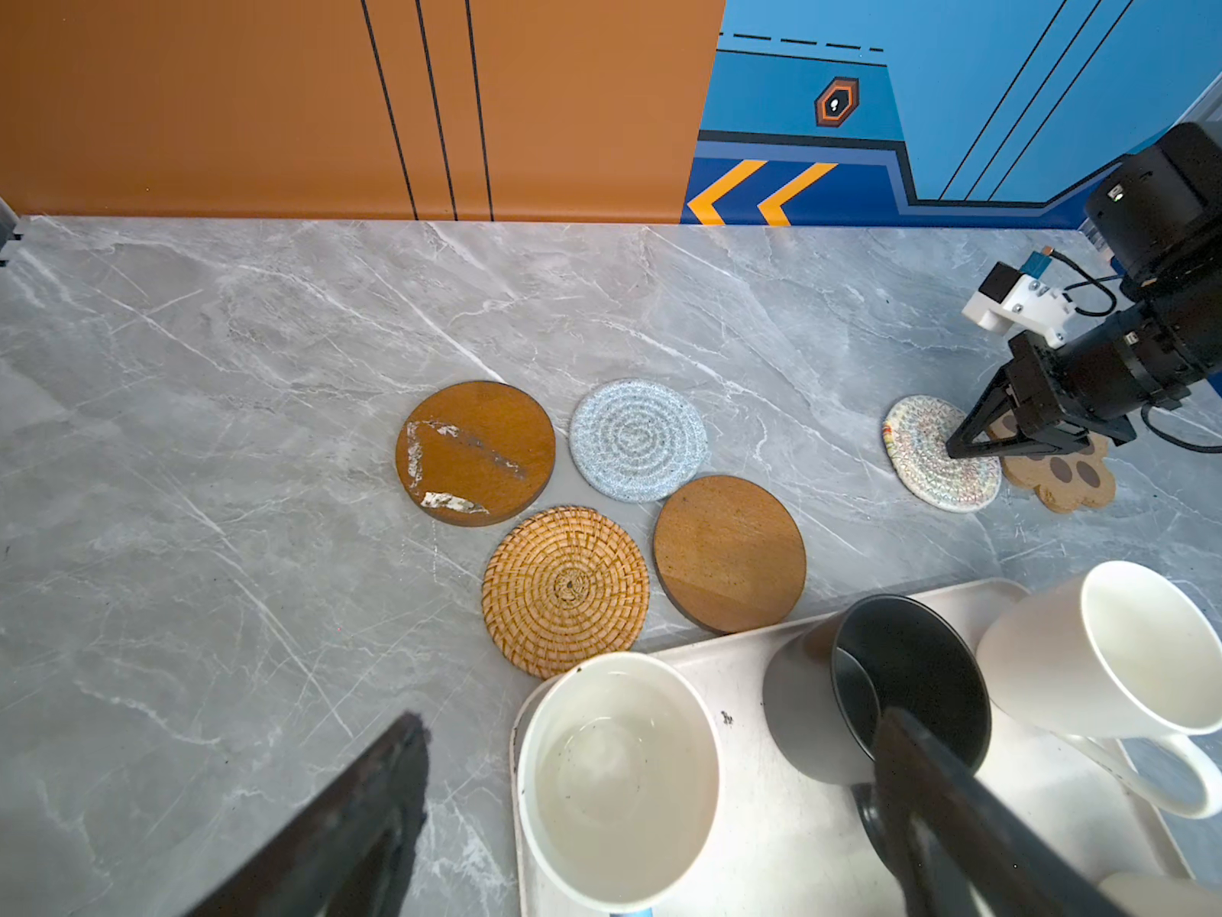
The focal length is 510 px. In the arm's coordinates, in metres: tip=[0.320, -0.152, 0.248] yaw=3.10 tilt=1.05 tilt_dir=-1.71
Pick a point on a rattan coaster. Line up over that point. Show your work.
Rattan coaster: at (567, 590)
Spot straight below the gripper: (577, 788)
Error right in the image ≈ -0.013 m
Error up in the image ≈ 0.104 m
Image right, in the arm's axes = (cos(yaw), sin(yaw)) = (cos(3.10), sin(3.10)) = (-0.999, 0.042)
Image up, in the arm's axes = (-sin(yaw), cos(yaw)) = (-0.042, -0.999)
Move = error right × image right + error up × image up = -0.013 × (-0.999, 0.042) + 0.104 × (-0.042, -0.999) = (0.009, -0.104) m
Goal = tip + move = (0.320, -0.152) + (0.009, -0.104) = (0.329, -0.256) m
Length of the move = √(0.009² + (-0.104)²) = 0.104 m
Lined up already (within 0.02 m)? 0.104 ≥ 0.02, so no
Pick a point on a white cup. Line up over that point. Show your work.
White cup: at (1066, 676)
Spot straight below the gripper: (577, 788)
Error right in the image ≈ 0.258 m
Error up in the image ≈ 0.045 m
Image right, in the arm's axes = (cos(yaw), sin(yaw)) = (cos(3.10), sin(3.10)) = (-0.999, 0.042)
Image up, in the arm's axes = (-sin(yaw), cos(yaw)) = (-0.042, -0.999)
Move = error right × image right + error up × image up = 0.258 × (-0.999, 0.042) + 0.045 × (-0.042, -0.999) = (-0.260, -0.034) m
Goal = tip + move = (0.320, -0.152) + (-0.260, -0.034) = (0.060, -0.186) m
Length of the move = √((-0.260)² + (-0.034)²) = 0.262 m
Lined up already (within 0.02 m)? 0.262 ≥ 0.02, so no
